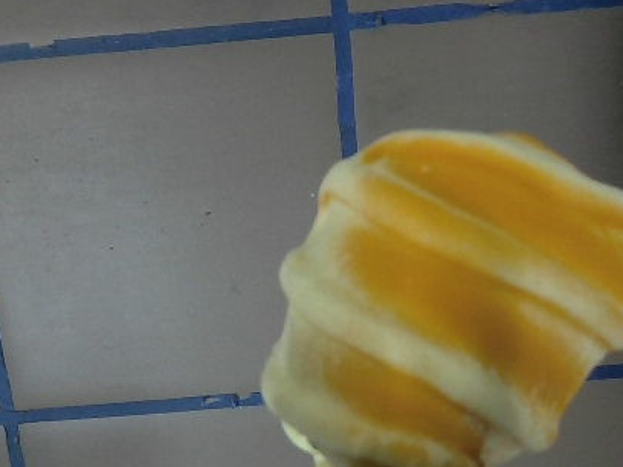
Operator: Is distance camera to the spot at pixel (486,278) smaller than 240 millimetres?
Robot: Yes
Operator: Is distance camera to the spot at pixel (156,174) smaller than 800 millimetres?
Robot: Yes
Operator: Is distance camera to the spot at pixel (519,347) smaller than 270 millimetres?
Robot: Yes
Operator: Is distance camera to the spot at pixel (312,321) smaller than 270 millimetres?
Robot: Yes
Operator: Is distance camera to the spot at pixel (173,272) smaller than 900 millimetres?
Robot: Yes
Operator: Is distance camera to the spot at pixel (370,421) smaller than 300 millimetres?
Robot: Yes
